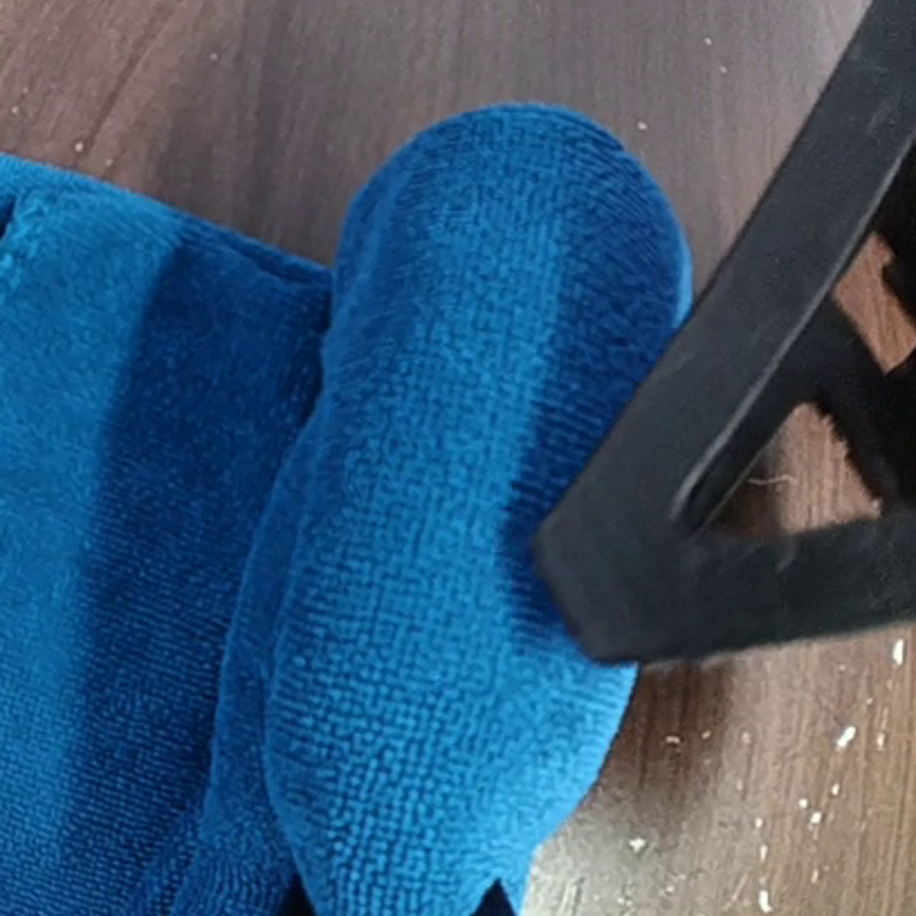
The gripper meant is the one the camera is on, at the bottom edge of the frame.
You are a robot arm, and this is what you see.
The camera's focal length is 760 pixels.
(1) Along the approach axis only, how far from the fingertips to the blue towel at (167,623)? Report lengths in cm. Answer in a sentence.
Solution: For the fingertips to be even with the blue towel at (167,623), the arm must advance 3.2 centimeters.
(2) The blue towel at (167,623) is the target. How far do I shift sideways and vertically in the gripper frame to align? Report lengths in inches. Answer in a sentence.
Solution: The sideways and vertical offset from the gripper's axis to the blue towel at (167,623) is 1.4 inches to the left and 0.9 inches up.
